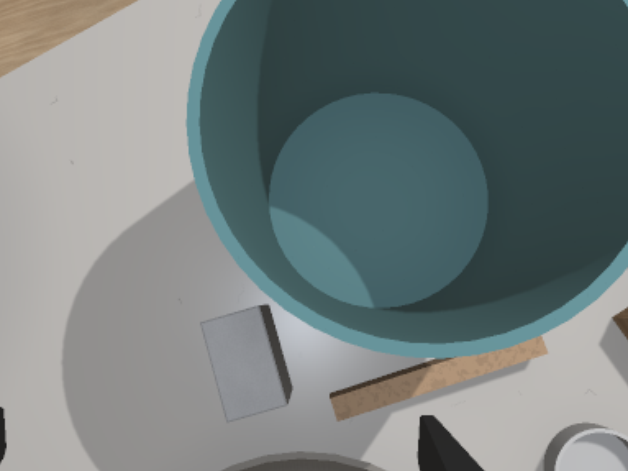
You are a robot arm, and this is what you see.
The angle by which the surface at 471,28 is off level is 88 deg.
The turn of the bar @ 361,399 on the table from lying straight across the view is 19 deg.
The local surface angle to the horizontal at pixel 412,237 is 0 deg.
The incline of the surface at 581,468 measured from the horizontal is 0 deg.
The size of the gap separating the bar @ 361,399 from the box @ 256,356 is 19 mm.
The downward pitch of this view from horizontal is 85 deg.
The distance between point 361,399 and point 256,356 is 67 mm.
